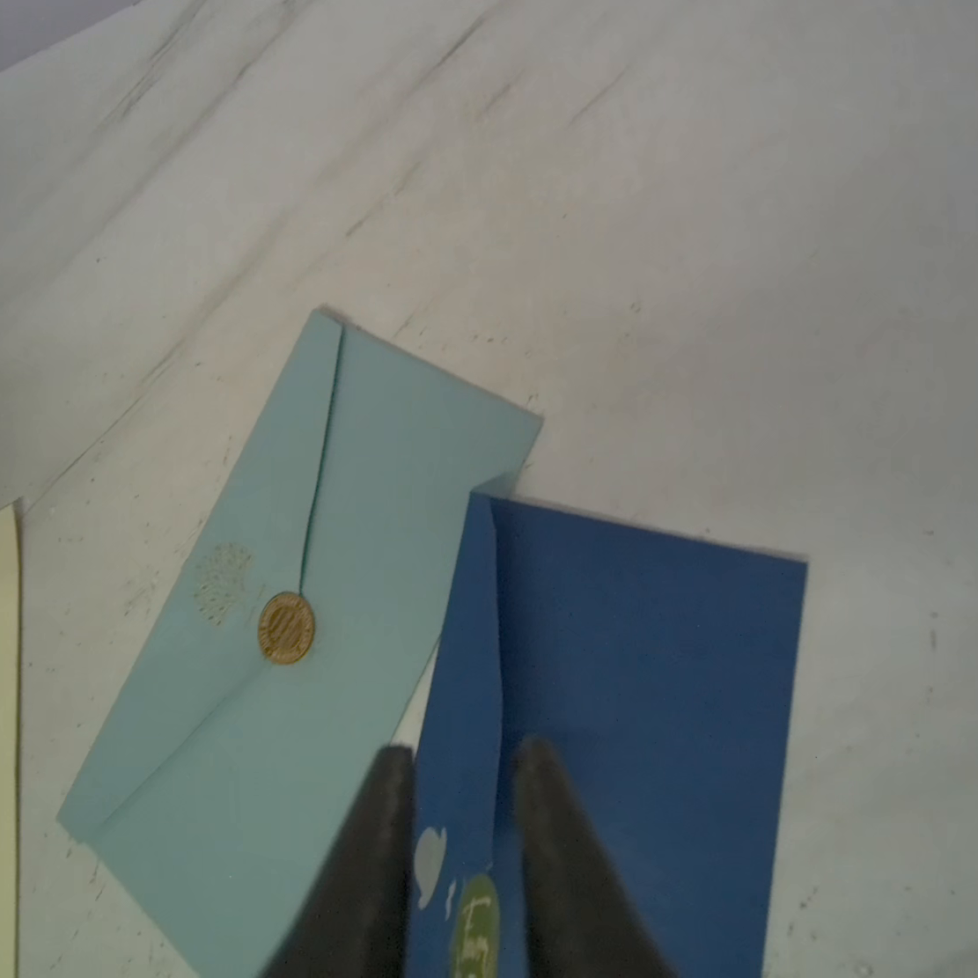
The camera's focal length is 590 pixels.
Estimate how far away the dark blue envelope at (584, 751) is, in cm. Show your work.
Real size ~ 11.1 cm
Opposite edges: (423, 733), (782, 773)
Size in the image = sqrt((782 - 423)**2 + (773 - 733)**2) = 361 px
Distance = focal length * real size / size in the image = 590 * 11.1 / 361 = 18.1 cm
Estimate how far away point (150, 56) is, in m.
0.34
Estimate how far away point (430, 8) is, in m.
0.28
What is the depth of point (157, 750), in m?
0.24
